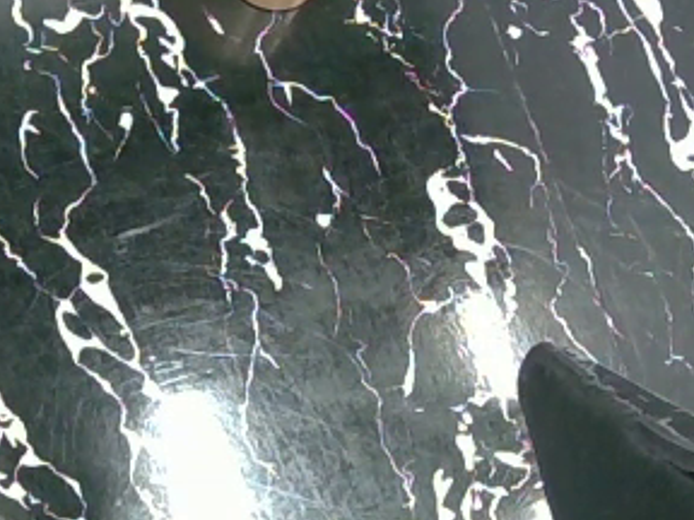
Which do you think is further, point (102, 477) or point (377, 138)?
point (377, 138)

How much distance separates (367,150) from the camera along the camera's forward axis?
405 mm

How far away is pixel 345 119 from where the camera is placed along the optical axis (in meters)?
0.405

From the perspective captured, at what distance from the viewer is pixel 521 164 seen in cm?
43.0

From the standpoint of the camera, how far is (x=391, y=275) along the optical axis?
15.58 inches

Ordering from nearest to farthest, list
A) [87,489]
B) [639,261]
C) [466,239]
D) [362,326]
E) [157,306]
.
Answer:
1. [87,489]
2. [157,306]
3. [362,326]
4. [466,239]
5. [639,261]

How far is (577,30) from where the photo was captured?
457 millimetres

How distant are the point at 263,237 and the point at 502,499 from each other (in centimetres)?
14.5

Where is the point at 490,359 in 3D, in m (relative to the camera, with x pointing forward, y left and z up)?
(0.403, -0.060, -0.042)

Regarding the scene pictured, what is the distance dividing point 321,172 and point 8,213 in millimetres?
128

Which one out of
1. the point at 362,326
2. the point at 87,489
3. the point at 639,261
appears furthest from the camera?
the point at 639,261

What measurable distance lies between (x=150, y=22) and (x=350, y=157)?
101 millimetres

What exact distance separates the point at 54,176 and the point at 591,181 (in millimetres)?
240

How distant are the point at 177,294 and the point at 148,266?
16mm

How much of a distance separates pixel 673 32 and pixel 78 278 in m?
0.315

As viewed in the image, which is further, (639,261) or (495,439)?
(639,261)

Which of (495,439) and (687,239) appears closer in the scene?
(495,439)

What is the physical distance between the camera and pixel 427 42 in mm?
427

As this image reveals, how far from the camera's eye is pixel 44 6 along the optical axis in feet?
1.215

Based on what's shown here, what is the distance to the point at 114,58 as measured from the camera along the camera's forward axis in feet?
1.232

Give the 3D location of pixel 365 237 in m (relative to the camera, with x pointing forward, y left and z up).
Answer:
(0.396, -0.007, 0.010)

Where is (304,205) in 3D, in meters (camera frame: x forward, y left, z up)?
(0.390, 0.018, 0.022)

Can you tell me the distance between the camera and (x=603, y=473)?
0.123m
